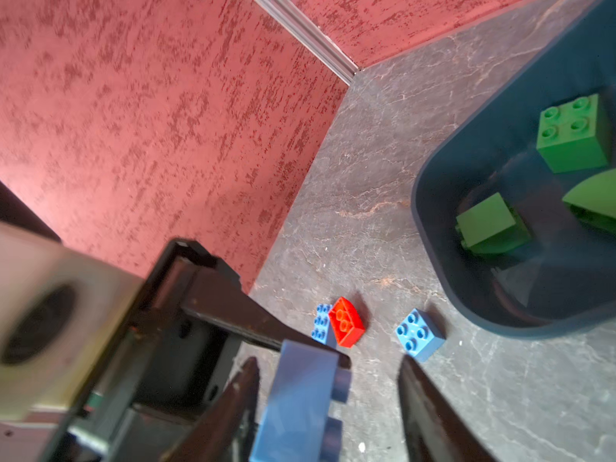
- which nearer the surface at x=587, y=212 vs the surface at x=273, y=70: The surface at x=587, y=212.
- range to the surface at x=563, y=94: 192 millimetres.
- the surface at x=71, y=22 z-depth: 476 millimetres.
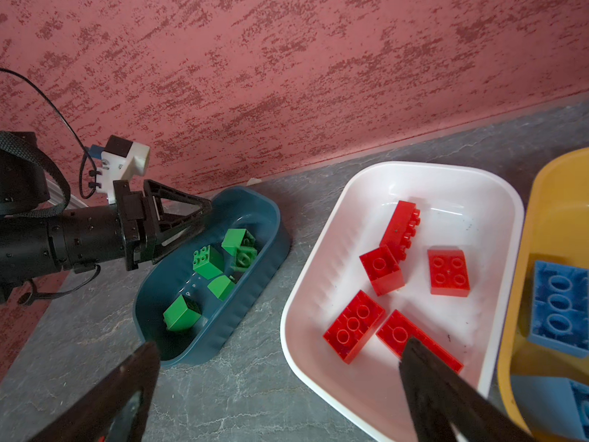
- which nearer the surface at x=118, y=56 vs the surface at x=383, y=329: The surface at x=383, y=329.
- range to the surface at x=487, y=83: 354 millimetres.
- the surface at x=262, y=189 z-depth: 485 millimetres.
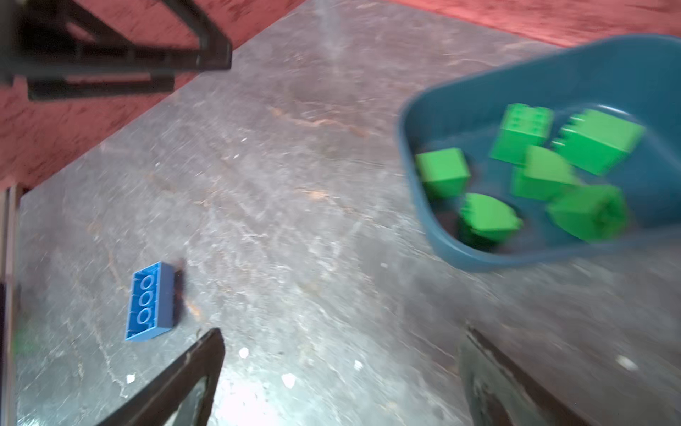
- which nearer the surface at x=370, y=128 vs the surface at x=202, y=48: The surface at x=202, y=48.
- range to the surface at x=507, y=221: 187 millimetres.
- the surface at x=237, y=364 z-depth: 212 millimetres.
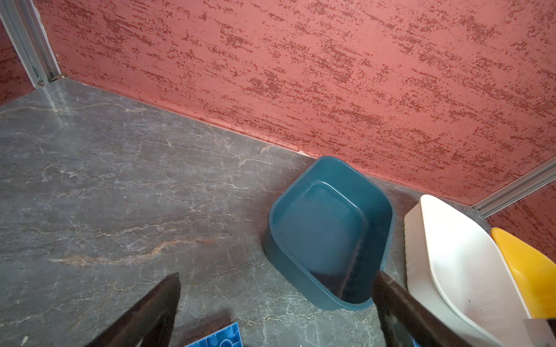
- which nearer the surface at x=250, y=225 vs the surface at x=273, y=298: The surface at x=273, y=298.
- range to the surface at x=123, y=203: 272 millimetres.
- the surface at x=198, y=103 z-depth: 447 millimetres.
